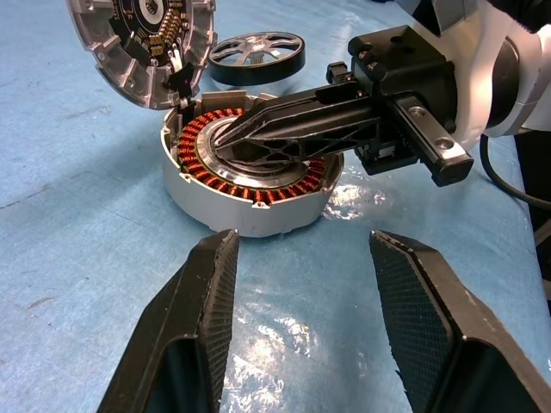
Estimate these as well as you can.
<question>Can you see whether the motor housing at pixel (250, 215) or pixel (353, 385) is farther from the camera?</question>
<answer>the motor housing at pixel (250, 215)</answer>
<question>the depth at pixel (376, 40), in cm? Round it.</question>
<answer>~16 centimetres</answer>
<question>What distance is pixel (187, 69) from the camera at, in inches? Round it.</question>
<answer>~7 inches</answer>
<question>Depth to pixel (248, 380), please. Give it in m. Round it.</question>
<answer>~0.12 metres</answer>
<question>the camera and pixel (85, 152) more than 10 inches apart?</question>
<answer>no</answer>
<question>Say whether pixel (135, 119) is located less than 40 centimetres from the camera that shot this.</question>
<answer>yes</answer>
